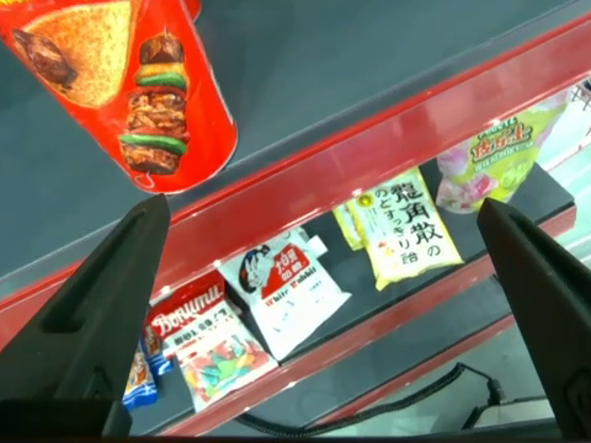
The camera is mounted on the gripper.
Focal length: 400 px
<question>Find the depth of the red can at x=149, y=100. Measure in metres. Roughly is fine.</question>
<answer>Around 0.16 metres.</answer>
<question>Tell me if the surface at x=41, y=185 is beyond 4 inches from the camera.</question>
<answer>Yes.</answer>
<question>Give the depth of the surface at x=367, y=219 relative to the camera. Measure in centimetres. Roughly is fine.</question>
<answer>Around 61 centimetres.</answer>
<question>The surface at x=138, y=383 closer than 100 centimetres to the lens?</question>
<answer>Yes.</answer>
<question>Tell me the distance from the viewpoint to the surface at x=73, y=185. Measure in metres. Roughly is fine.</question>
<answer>Around 0.22 metres.</answer>
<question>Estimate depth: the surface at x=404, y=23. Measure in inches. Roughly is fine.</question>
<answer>Around 10 inches.</answer>
